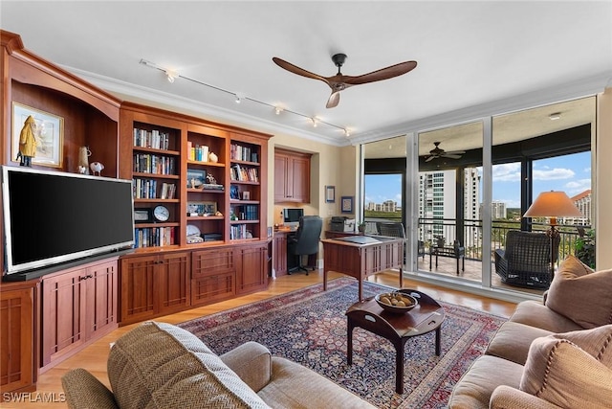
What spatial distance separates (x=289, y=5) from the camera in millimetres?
1962

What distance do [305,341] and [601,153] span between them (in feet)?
12.6

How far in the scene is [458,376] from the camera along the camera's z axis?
2.07 m

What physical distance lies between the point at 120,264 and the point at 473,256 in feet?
19.6

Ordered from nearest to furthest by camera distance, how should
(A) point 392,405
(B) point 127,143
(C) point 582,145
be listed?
(A) point 392,405 < (B) point 127,143 < (C) point 582,145

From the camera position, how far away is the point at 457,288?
166 inches

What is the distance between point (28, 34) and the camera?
228cm

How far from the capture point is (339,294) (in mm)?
3900

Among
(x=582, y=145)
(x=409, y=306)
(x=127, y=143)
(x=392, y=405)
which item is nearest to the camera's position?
(x=392, y=405)

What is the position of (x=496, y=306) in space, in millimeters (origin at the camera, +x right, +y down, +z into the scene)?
(2439, 1308, 3506)

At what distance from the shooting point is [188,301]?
335 cm

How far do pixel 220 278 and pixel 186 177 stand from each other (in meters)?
1.40

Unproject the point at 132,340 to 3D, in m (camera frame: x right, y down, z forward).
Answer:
(-0.48, 0.37, 0.75)

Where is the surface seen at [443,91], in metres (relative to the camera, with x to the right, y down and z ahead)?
(1.71, -1.41, 3.42)

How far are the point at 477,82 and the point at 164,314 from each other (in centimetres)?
450

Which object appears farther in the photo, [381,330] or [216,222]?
[216,222]

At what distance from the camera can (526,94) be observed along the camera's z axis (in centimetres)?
349

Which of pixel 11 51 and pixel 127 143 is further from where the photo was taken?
pixel 127 143

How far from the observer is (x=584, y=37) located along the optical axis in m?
2.32

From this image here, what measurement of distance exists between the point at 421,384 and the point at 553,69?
334cm

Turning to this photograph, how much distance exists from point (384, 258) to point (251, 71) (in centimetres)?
297

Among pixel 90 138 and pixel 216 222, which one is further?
pixel 216 222

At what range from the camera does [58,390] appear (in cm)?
194
